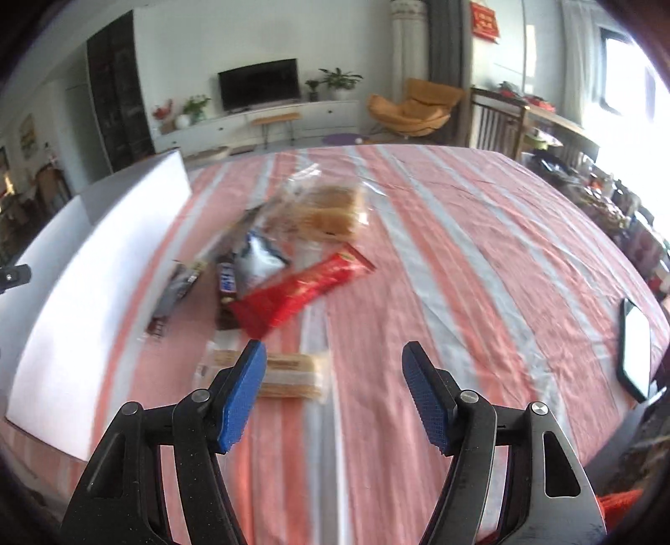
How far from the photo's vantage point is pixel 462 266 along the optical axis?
0.25 metres

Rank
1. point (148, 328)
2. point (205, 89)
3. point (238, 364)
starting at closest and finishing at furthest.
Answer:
point (238, 364), point (148, 328), point (205, 89)

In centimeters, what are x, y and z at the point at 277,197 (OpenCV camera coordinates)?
(-5.8, -8.7, 26.7)

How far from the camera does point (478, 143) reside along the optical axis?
1828 millimetres

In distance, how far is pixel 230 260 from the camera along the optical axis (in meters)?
0.24

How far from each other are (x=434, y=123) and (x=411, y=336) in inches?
75.97

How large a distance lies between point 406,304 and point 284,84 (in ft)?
9.38

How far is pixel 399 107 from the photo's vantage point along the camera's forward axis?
73.06 inches

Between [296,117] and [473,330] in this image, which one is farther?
[296,117]

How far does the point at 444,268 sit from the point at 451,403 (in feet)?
0.65

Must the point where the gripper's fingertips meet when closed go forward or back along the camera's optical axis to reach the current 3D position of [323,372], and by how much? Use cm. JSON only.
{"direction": "forward", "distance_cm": 4.6}

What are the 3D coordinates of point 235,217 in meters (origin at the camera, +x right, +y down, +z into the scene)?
(-0.134, -0.084, 0.341)

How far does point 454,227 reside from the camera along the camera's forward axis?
0.973ft

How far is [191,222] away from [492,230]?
1.402ft

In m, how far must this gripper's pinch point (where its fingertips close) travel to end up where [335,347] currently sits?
0.06

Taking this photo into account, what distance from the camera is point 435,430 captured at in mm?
68

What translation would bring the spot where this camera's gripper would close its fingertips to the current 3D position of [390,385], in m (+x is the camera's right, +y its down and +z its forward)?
(0.040, 0.038, 0.036)

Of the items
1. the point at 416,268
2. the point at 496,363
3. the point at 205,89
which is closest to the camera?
the point at 496,363

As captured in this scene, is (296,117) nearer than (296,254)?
No

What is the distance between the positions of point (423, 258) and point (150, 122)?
3300mm

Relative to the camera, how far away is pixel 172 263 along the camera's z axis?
27.6 centimetres

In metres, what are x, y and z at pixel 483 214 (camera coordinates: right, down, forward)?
(0.222, -0.092, 0.322)

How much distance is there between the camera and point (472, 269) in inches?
9.54

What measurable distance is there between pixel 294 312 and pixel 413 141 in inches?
96.21

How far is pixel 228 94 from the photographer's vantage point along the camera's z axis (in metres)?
2.10

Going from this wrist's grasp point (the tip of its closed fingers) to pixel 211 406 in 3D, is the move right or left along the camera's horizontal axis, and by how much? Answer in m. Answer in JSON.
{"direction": "left", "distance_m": 0.039}

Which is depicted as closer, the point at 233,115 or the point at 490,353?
the point at 490,353
